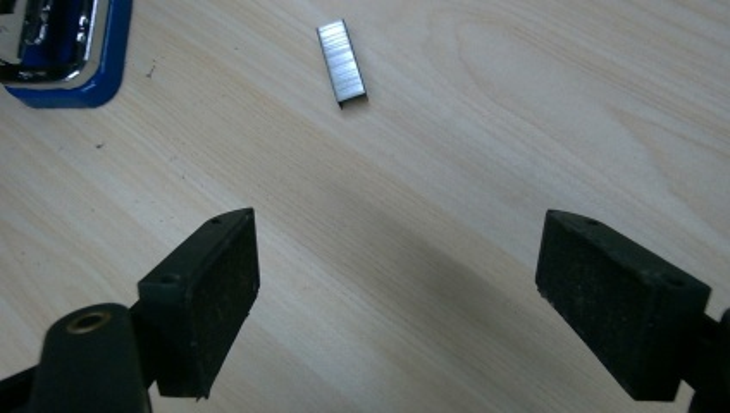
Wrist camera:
What's the z-distance of the surface at (408, 338) from the camera?
A: 142 millimeters B: 68 millimeters C: 293 millimeters D: 607 millimeters
A
Distance of the surface at (565, 241) from the lens?
A: 156 millimeters B: 88 millimeters
B
The surface at (477, 384) vs the surface at (18, 198), which is nearer the lens?
A: the surface at (18, 198) B: the surface at (477, 384)
B
How far is the surface at (470, 26) from me, looking through this camera?
A: 156 millimeters B: 53 millimeters C: 268 millimeters D: 91 millimeters
A
So how far away from us is the surface at (35, 222) in this picture?
A: 316 millimeters B: 176 millimeters
B
Please report the distance between the lens and the surface at (346, 52).
A: 76 millimeters B: 155 millimeters
B
